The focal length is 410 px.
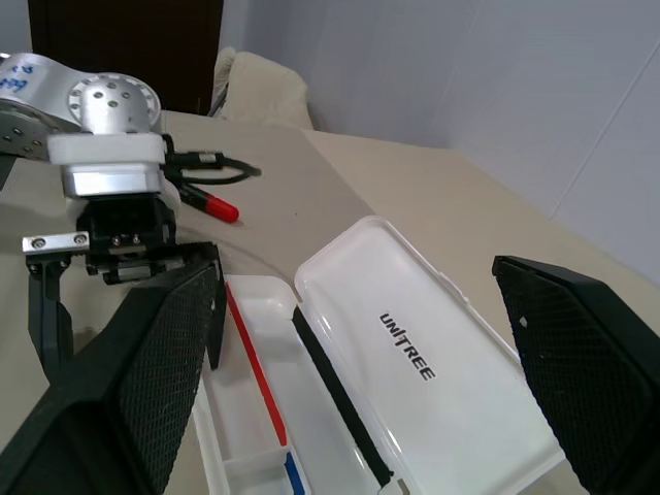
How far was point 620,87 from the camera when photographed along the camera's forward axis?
667 millimetres

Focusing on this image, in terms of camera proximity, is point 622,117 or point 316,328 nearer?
point 316,328

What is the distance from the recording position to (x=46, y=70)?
0.897ft

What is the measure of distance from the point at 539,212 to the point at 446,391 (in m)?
0.653

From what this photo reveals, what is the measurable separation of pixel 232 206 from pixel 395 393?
0.845ft

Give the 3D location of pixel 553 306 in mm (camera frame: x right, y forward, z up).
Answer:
(44, 78, -12)

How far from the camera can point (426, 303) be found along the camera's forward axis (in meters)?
0.259

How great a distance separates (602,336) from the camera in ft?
0.213

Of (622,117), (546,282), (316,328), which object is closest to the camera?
(546,282)

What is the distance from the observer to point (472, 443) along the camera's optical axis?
0.208m

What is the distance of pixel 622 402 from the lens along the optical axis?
61 mm

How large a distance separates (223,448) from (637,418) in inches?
8.08

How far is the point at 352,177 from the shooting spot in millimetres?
654

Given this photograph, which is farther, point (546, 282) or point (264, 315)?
point (264, 315)

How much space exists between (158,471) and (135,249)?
18.4 centimetres

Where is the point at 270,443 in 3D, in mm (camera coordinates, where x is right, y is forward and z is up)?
(-30, 224, -110)

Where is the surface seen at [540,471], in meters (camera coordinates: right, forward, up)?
(0.100, 0.186, -0.104)

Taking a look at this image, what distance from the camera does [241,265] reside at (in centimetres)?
37.1

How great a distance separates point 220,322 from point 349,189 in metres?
0.376

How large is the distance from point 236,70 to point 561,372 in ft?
4.404

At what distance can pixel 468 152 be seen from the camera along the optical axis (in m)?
0.941

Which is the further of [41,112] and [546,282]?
[41,112]

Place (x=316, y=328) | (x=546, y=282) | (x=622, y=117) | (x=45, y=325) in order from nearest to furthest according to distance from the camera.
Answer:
(x=546, y=282) → (x=45, y=325) → (x=316, y=328) → (x=622, y=117)
